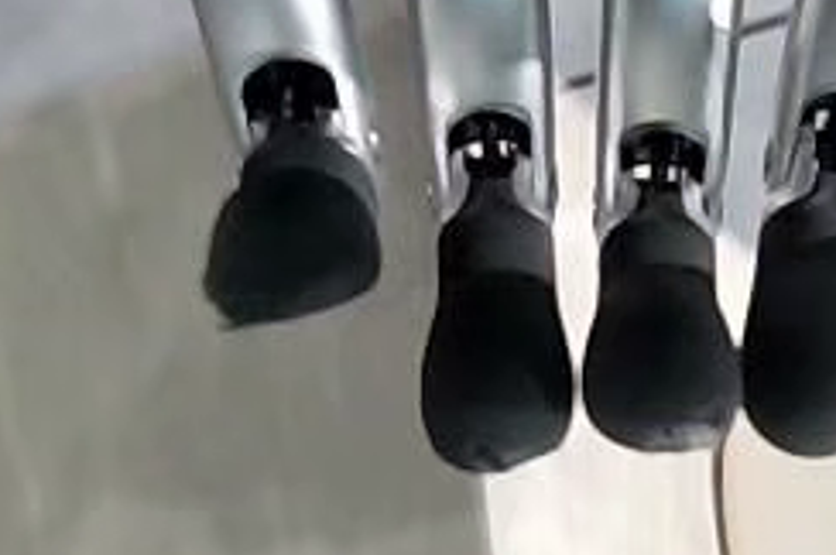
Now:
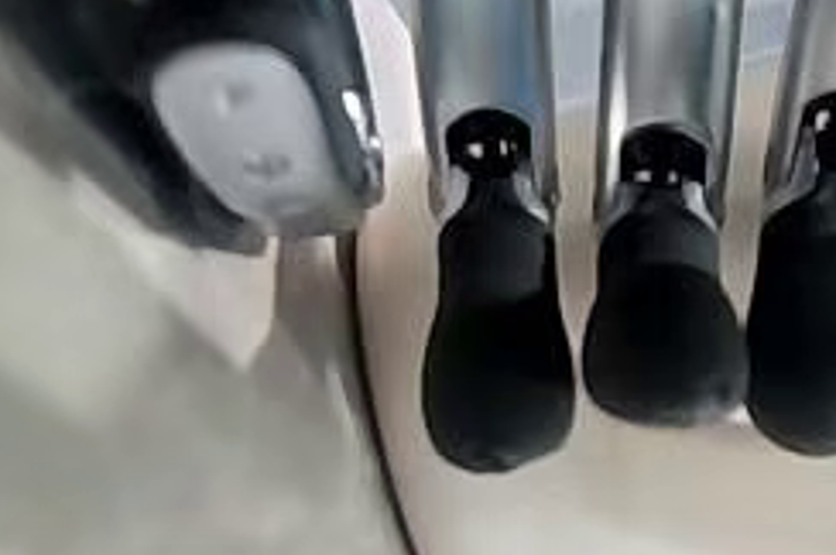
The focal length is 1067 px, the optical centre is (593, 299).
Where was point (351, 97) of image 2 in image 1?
on the gripper
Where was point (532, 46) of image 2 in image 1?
on the gripper
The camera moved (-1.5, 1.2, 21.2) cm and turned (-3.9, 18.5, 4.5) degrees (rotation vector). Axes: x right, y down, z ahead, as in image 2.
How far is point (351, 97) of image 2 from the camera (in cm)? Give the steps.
Same point in image 1: it moves with the camera, so can't triangulate
Depth: about 10.7 cm
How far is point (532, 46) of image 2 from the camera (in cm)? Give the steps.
Same point in image 1: it moves with the camera, so can't triangulate
Depth: about 13.2 cm
